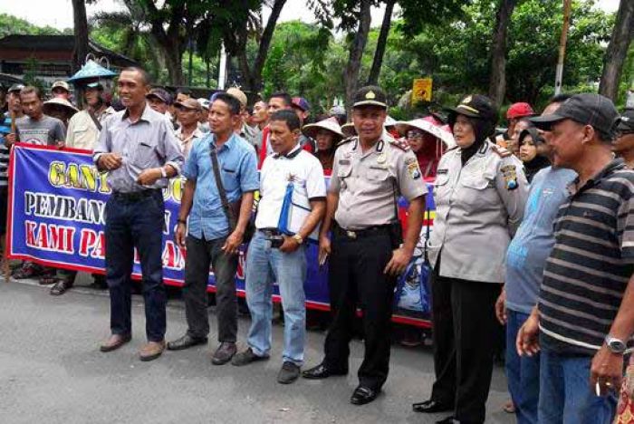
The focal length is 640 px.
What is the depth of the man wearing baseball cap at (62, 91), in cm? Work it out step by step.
Opposite edges: (50, 90), (70, 90)
True size ≈ 22.0 cm
Size in pixels = 70 - 50 = 20 px
Depth = focal length · true size / size in pixels = 640 · 22.0 / 20 = 704.0 cm
